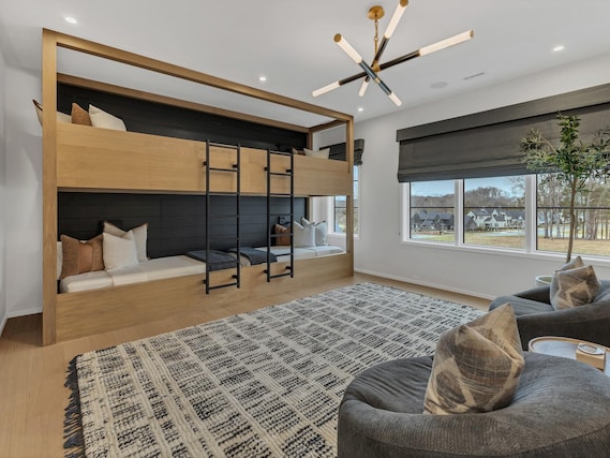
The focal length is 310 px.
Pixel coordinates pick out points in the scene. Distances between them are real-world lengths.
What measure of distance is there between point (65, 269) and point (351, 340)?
3.09 metres

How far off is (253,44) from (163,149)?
4.85 feet

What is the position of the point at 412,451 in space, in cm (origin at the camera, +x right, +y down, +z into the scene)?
(29, 61, 85)

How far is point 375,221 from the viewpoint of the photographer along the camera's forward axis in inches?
223

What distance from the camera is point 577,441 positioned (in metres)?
0.77

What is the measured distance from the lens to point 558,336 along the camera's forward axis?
81.6 inches

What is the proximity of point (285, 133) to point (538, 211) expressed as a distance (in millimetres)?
4230

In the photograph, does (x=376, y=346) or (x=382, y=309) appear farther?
(x=382, y=309)

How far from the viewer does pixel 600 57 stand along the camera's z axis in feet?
10.9

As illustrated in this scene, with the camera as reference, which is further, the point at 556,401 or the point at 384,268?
the point at 384,268

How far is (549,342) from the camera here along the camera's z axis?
6.48ft

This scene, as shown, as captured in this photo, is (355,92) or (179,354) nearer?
(179,354)

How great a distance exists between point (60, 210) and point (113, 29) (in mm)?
2171

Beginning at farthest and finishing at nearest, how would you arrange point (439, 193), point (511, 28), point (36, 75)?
point (439, 193) > point (36, 75) > point (511, 28)

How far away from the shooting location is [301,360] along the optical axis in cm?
251

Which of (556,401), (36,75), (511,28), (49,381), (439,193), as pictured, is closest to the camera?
(556,401)

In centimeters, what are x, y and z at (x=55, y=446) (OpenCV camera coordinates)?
(-130, 113, 162)

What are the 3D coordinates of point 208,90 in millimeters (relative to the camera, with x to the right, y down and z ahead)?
(-1301, -1865, 4213)

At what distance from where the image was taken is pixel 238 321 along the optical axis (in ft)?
11.1

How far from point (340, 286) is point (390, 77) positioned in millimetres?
2964

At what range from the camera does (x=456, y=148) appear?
449 centimetres

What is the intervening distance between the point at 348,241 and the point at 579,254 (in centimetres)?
306

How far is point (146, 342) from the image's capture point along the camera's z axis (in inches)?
112
